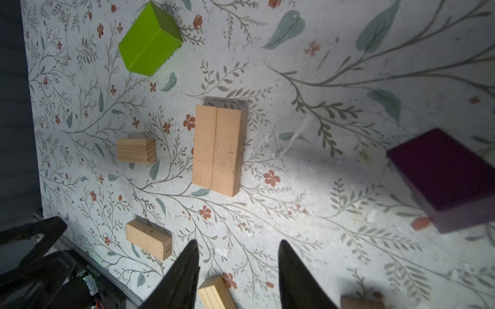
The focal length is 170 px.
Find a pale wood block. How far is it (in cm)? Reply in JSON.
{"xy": [148, 238], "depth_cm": 22.7}
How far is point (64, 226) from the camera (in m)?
0.17
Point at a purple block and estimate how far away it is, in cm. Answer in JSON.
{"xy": [442, 176], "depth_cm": 9.3}
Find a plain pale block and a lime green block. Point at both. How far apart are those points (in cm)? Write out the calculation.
Plain pale block: at (205, 128), depth ≈ 16.4 cm
Lime green block: at (152, 40), depth ≈ 16.4 cm
Gap across the image ≈ 9.3 cm
Depth gap = 16.4 − 16.4 = 0.0 cm
Straight-line distance = √(gap across the image² + depth gap²) = √(9.3² + 0.0²) = 9.3 cm
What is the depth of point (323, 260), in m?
0.14
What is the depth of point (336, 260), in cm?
14.0
